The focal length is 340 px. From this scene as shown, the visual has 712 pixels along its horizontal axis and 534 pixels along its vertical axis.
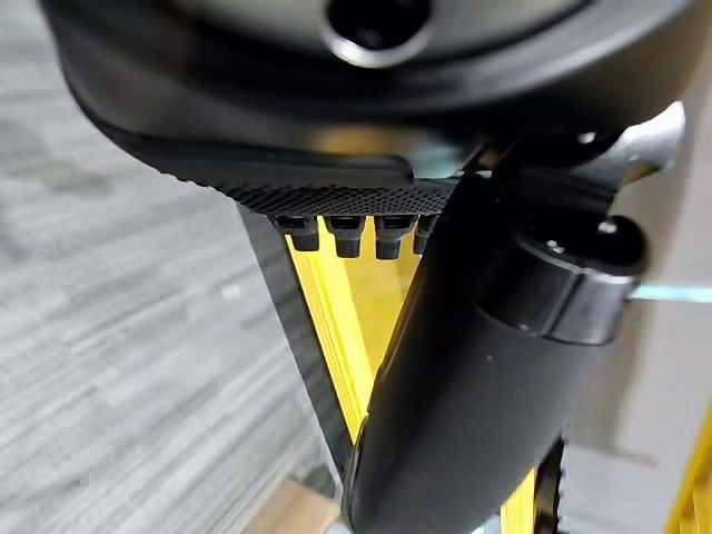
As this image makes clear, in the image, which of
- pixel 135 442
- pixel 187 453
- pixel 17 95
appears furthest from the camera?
pixel 187 453

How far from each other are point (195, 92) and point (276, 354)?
91.7 centimetres

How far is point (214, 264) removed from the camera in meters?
0.735

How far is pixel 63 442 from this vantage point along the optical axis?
0.552 m

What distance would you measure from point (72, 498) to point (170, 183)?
1.926ft

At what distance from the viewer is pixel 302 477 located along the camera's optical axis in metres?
1.024

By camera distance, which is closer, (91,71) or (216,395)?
(91,71)

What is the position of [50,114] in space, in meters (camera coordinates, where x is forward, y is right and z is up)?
(0.503, -0.497, 0.257)

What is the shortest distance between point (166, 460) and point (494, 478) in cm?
84.5

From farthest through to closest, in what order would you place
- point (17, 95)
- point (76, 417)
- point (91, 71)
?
point (76, 417), point (17, 95), point (91, 71)

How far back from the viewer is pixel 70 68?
47 mm

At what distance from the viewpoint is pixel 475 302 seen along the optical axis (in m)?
0.052

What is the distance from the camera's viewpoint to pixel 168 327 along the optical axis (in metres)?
0.673

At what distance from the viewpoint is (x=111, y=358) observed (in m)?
0.600

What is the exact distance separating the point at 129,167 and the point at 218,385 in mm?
486

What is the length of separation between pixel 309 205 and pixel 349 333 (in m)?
0.713

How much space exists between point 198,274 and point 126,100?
0.743 metres

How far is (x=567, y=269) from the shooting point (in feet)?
0.154

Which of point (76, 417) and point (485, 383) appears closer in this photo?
point (485, 383)

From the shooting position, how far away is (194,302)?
0.709 m

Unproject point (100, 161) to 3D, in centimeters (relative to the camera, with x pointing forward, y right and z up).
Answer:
(56.1, -46.1, 20.1)

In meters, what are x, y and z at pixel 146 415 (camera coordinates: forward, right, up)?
(0.655, -0.447, -0.264)

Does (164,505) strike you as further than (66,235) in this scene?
Yes
